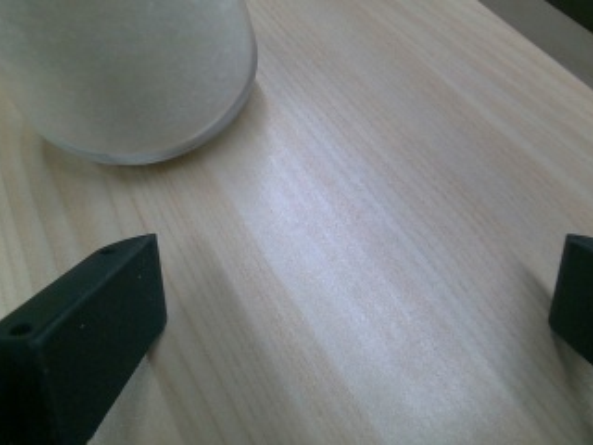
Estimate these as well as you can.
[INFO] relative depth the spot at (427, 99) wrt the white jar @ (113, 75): 4.4 centimeters.
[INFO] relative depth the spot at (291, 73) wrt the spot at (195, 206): 3.1 centimeters.
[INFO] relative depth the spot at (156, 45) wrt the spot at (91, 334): 5.4 centimeters.
